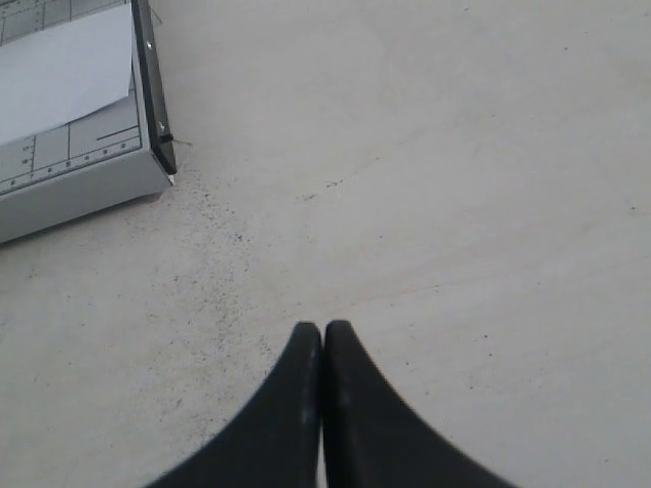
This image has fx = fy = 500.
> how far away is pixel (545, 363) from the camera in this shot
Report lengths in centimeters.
roughly 20.6 centimetres
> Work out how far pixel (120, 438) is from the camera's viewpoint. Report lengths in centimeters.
roughly 22.3 centimetres
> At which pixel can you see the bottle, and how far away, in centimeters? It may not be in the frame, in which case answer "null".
null
